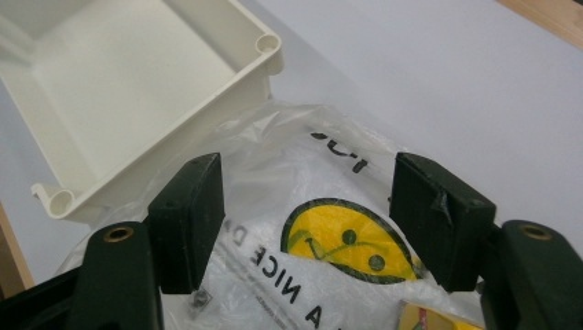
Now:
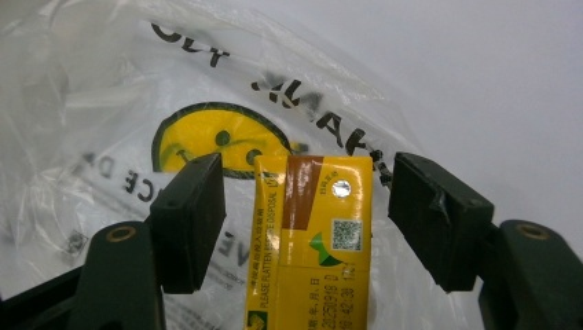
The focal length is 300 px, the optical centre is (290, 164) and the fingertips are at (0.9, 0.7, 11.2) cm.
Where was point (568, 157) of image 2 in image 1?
out of view
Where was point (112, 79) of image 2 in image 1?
[261, 158]
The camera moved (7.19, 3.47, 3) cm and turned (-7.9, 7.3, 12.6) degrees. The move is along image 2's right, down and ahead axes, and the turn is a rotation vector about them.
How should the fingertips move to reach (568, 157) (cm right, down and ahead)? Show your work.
In image 1: out of view, so can't triangulate
Estimated depth: about 19.8 cm
Right of the camera: about 18.5 cm
Down from the camera: about -0.5 cm
Offset = (right, down, depth) - fingertips = (18.5, -0.5, 19.8) - (0.9, 0.7, 11.2) = (17.6, -1.2, 8.6) cm
Between the fingers? no
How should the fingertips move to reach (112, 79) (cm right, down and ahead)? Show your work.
In image 1: (261, 158)
Lens distortion: small
With the camera's turn undone = (261, 158) rotated by (7.9, -7.3, -12.6) degrees = (216, 127)
Parallax in x = 216 - 112 = 104 px
Pixels from centre = 216 - 290 = -74 px
Depth = (focal length * move right - pixels from centre * move ahead) / parallax = (300 * 7.19 - (-74) * 3) / 104 = (2157 - (-222)) / 104 = 2379 / 104 = 22.9 cm
Right of the camera: about -13.8 cm
Down from the camera: about -6.6 cm
Offset = (right, down, depth) - fingertips = (-13.8, -6.6, 22.9) - (0.9, 0.7, 11.2) = (-14.7, -7.3, 11.7) cm
Between the fingers? no
